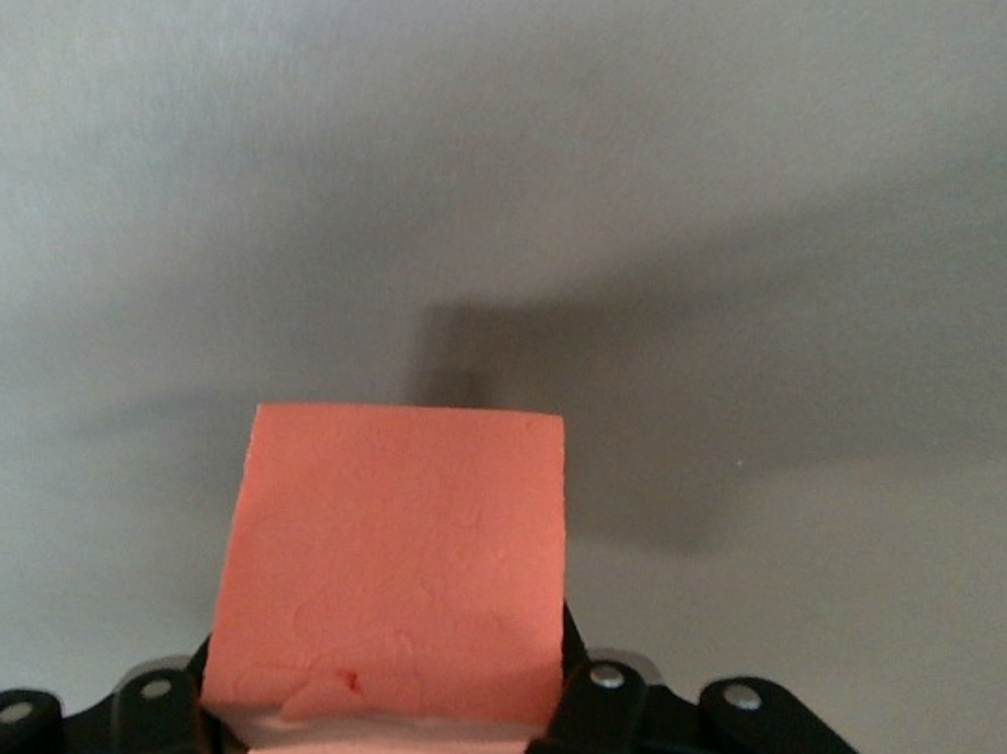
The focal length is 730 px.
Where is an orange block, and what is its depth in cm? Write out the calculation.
Pixel: (397, 558)
Opposite edges: (225, 566), (562, 576)
Apparent size = sqrt((562 - 225)^2 + (576 - 566)^2) = 337 px
Actual size ≈ 6.0 cm
Depth = focal length * actual size / apparent size = 730 * 6.0 / 337 = 13.0 cm
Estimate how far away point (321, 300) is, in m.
0.196
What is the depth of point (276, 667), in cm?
11.7
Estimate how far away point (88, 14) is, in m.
0.168
